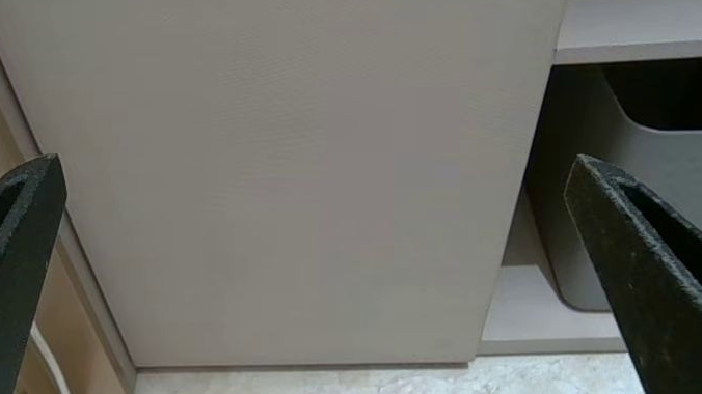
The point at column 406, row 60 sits 51.6 cm from the camera.
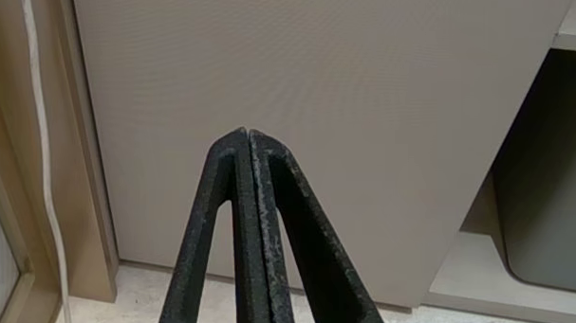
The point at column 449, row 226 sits 72.9 cm from the camera.
